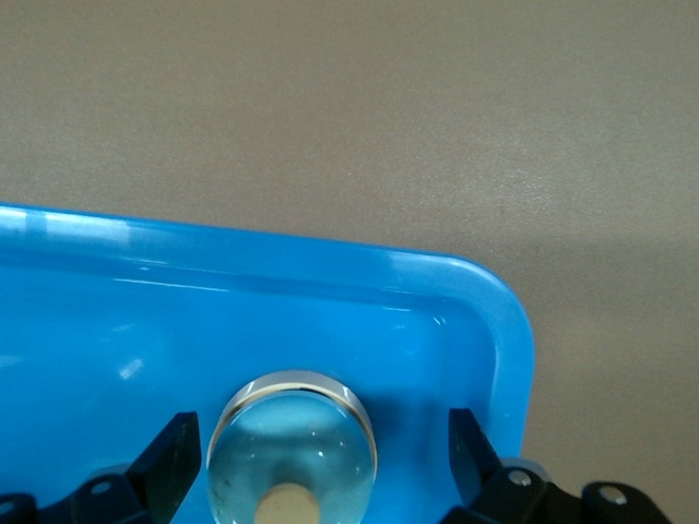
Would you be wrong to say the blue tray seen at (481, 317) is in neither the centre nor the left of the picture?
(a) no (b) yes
a
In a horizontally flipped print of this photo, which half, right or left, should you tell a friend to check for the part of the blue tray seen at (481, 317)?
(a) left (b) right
a
